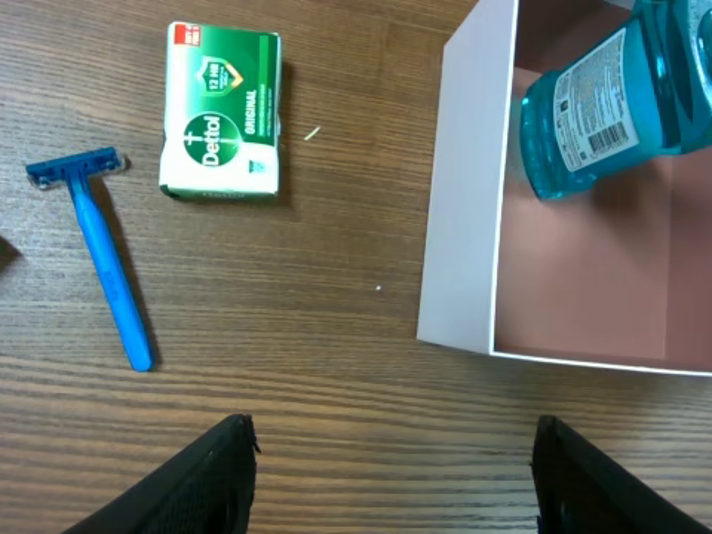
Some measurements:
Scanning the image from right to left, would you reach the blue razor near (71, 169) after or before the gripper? after
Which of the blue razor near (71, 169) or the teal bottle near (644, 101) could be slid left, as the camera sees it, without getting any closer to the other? the blue razor
